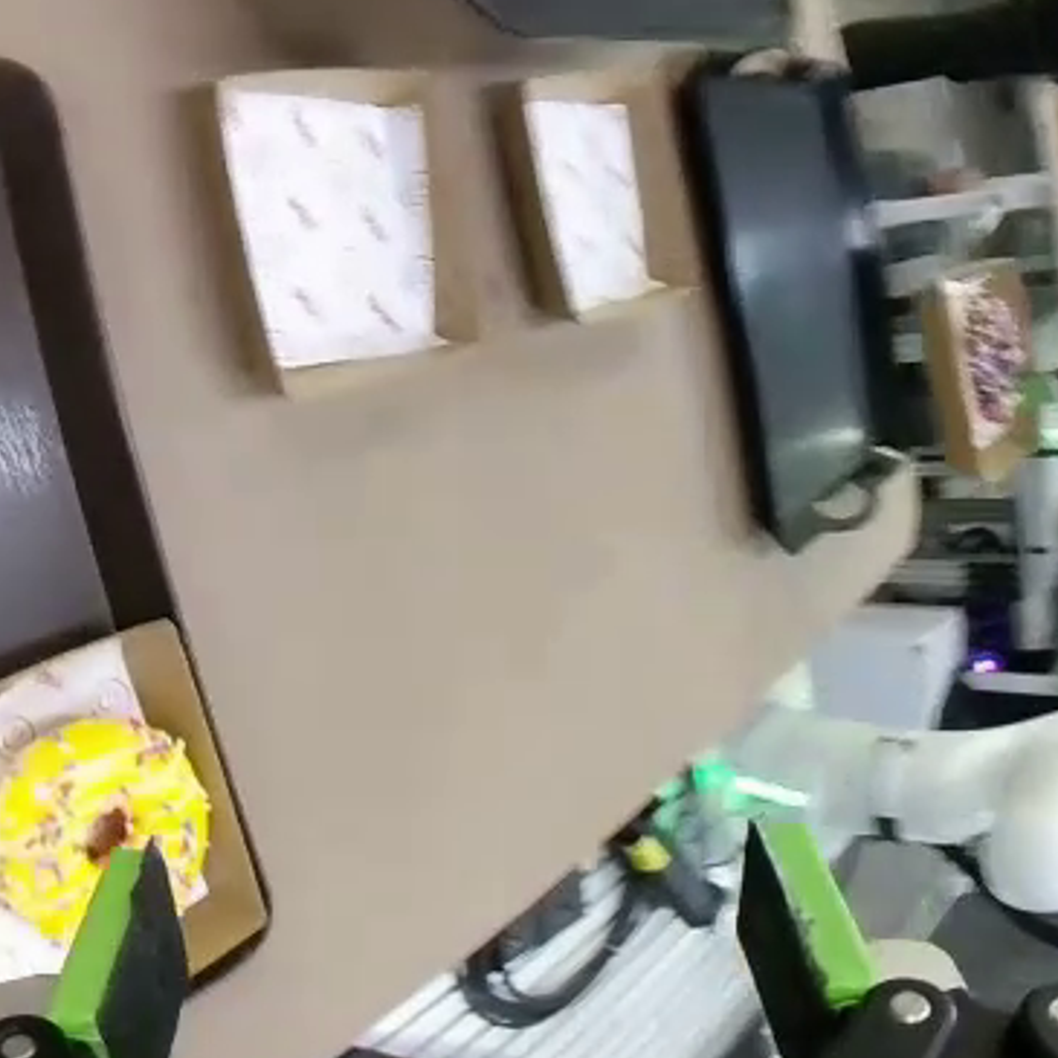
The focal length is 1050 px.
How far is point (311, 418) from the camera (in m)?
0.493
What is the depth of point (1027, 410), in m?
0.709
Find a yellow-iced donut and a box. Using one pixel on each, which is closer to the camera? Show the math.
Yellow-iced donut: pixel (102, 786), depth ≈ 37.3 cm
Box: pixel (320, 195), depth ≈ 49.0 cm
Depths: 37.3 < 49.0
Closer to the camera: yellow-iced donut
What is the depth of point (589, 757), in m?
0.648
